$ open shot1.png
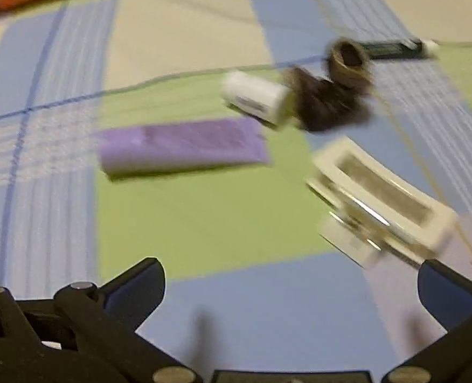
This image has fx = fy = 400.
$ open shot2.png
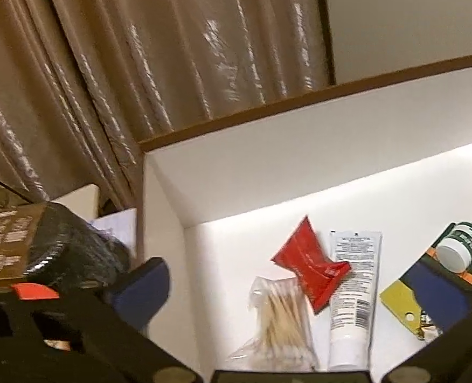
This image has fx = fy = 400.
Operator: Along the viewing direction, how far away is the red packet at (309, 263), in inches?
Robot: 12.3
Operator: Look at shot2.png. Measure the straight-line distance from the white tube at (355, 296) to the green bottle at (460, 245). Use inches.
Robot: 3.7
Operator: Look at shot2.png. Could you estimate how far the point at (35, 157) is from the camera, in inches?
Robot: 51.3
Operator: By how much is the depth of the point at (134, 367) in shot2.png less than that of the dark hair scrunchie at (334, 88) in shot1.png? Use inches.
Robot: 7.5
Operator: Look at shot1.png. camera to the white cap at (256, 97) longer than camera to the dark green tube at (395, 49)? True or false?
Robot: False.
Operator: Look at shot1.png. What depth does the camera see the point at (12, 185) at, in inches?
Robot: 10.5
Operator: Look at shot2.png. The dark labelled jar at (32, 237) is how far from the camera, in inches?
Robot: 12.6
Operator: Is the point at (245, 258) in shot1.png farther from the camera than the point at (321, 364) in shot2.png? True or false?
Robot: False.
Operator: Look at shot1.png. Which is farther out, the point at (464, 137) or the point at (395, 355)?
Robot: point at (464, 137)
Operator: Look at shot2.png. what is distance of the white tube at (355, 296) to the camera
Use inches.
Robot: 11.4
